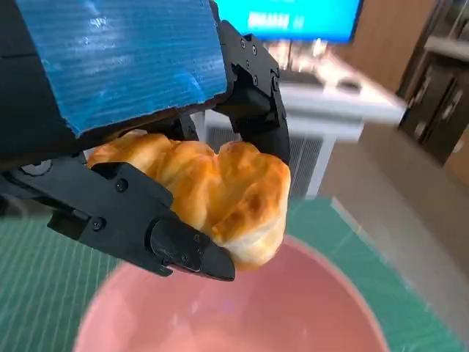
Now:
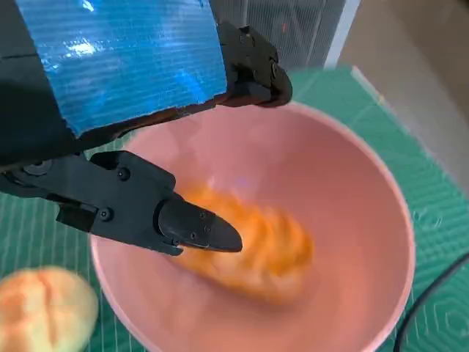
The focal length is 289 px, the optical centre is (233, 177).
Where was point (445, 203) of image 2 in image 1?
[430, 340]
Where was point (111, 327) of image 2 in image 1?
out of view
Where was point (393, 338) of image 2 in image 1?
out of view
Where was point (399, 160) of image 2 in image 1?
[379, 290]
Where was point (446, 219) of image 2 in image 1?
out of view
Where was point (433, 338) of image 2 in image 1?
out of view
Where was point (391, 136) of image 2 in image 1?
[370, 265]
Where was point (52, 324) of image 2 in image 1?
out of view
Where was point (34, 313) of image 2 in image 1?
out of view
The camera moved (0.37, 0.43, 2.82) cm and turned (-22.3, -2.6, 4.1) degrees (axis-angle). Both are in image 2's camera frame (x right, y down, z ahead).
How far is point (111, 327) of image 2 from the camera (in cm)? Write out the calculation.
In image 1: out of view, so can't triangulate
Depth by eye ≈ 22.5 cm
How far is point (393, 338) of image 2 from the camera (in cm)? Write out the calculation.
In image 1: out of view, so can't triangulate
Depth by eye ≈ 23.1 cm
